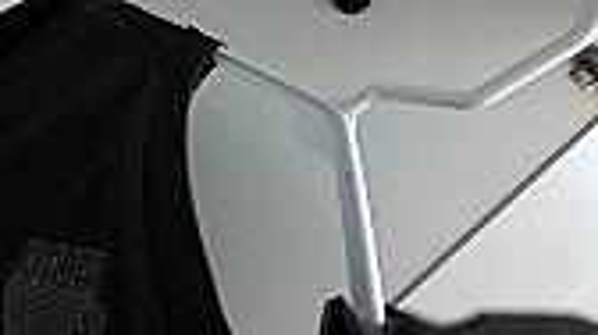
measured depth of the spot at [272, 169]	13.1 in
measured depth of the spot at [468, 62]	13.5 in
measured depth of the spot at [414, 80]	13.3 in
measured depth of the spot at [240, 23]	13.7 in
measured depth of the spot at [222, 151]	13.0 in
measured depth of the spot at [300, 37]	13.6 in
